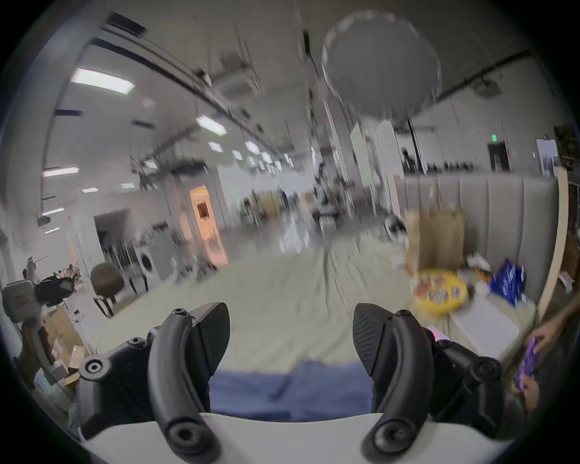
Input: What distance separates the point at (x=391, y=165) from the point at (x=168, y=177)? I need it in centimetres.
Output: 795.8 centimetres.
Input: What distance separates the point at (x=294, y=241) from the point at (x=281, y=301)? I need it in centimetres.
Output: 283.3 centimetres.
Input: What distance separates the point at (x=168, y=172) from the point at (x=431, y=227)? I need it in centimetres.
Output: 835.9 centimetres.
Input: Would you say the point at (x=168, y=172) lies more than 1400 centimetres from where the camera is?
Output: No.
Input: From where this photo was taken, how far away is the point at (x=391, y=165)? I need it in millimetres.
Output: 2641 millimetres.
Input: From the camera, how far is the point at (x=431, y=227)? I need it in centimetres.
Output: 45.5 centimetres.
